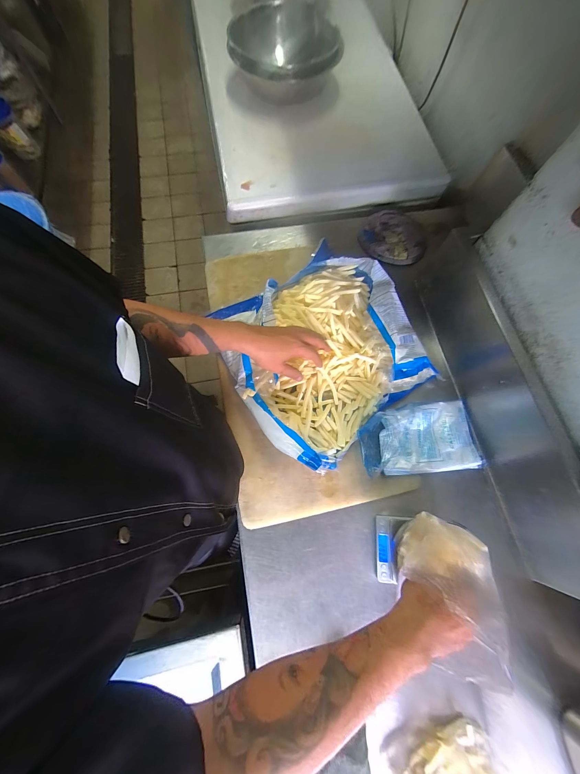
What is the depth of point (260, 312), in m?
0.49
